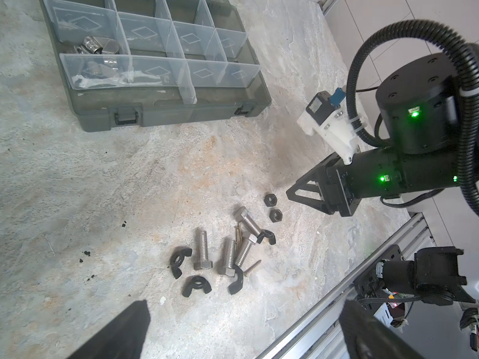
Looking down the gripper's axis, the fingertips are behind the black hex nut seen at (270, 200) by 27.4 cm.
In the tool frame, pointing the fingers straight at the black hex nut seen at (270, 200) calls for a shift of 5.1 cm right and 9.5 cm down.
